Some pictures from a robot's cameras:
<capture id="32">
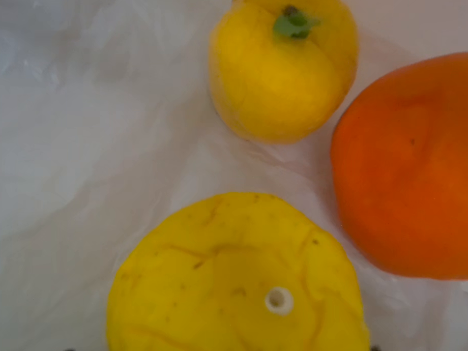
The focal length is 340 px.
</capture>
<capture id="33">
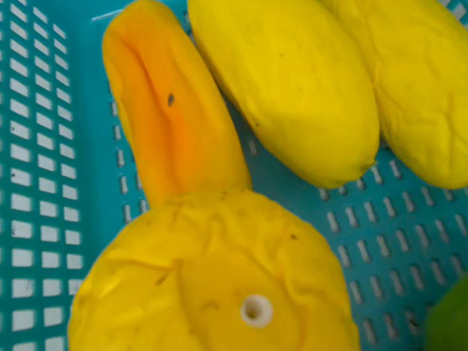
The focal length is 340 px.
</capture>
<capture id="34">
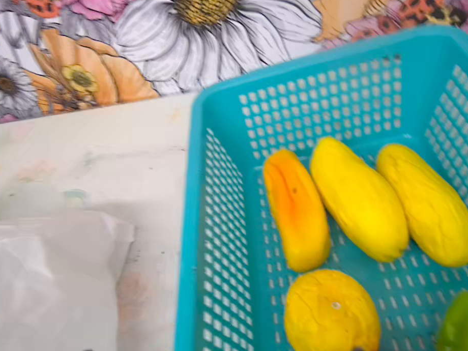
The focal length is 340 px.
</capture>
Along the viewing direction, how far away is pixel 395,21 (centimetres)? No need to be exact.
47
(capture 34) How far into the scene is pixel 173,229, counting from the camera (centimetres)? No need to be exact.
41
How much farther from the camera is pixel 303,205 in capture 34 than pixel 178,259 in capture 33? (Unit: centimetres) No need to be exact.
25
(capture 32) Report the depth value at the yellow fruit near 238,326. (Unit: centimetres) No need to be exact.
7
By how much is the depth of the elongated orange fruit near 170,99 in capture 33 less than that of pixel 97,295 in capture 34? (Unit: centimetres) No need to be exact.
12
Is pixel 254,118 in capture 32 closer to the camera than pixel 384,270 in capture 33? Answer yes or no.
Yes
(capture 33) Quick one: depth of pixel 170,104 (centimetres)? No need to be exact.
14
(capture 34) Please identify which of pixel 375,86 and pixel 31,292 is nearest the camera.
pixel 31,292
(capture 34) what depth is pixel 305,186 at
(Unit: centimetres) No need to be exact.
33
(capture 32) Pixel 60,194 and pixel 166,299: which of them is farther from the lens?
pixel 60,194
